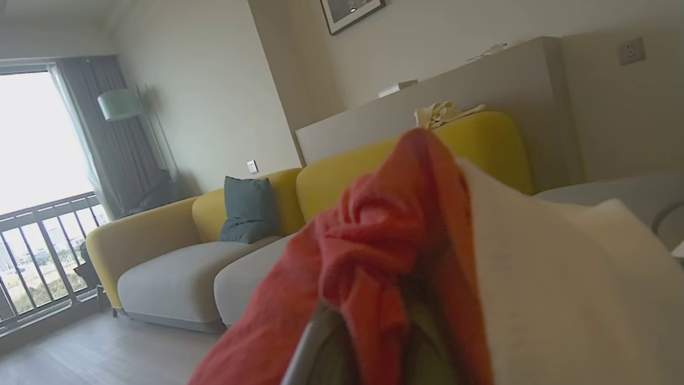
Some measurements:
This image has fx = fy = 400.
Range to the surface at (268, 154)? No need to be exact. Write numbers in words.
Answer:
two hundred fifty-nine centimetres
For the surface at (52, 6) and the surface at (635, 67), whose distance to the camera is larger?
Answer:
the surface at (52, 6)
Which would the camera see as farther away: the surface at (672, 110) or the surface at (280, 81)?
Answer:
the surface at (280, 81)
